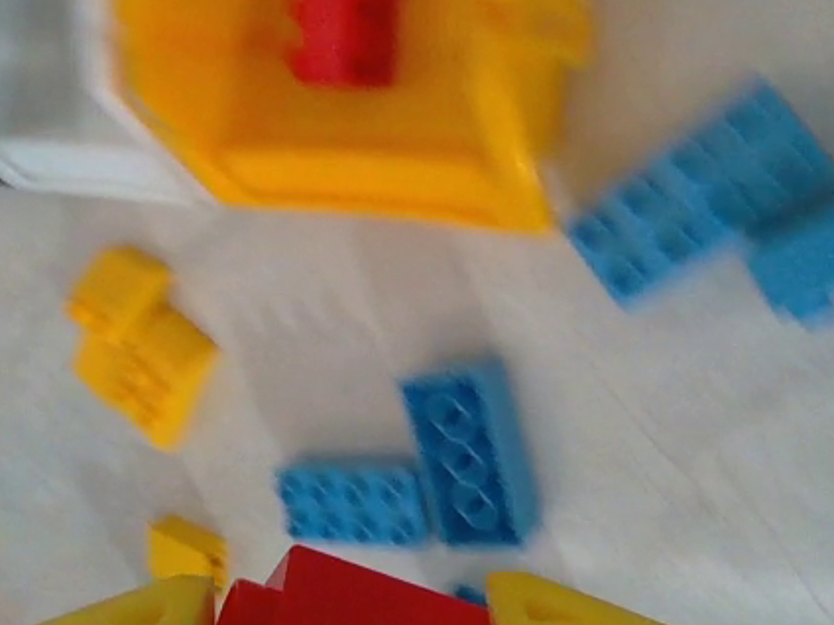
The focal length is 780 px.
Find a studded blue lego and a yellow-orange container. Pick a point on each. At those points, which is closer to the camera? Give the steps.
Studded blue lego: at (754, 168), depth ≈ 19.5 cm
Yellow-orange container: at (443, 144), depth ≈ 21.6 cm
Comparison: 19.5 < 21.6
Closer to the camera: studded blue lego
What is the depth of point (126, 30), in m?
0.220
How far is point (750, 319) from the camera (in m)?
0.222
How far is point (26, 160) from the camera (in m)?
0.313
